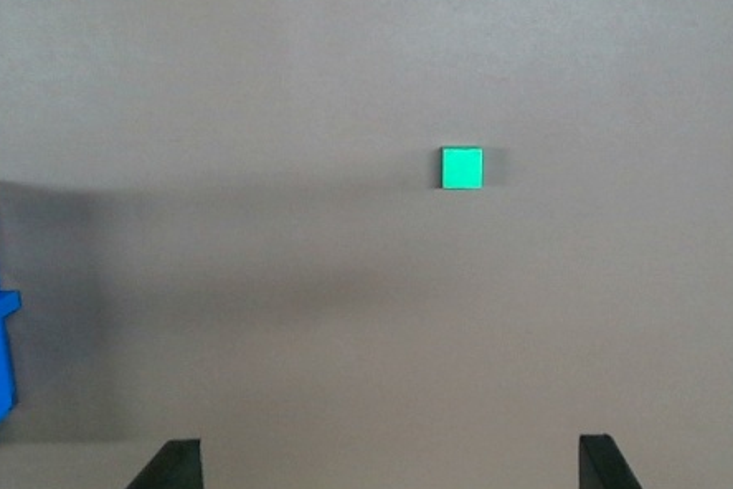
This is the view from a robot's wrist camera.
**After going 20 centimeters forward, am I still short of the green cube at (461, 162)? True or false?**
True.

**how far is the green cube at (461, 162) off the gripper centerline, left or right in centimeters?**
Right: 3.9 centimeters.

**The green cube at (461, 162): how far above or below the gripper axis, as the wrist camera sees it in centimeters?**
Up: 5.9 centimeters.

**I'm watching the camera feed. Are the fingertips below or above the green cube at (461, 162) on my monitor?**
Below.

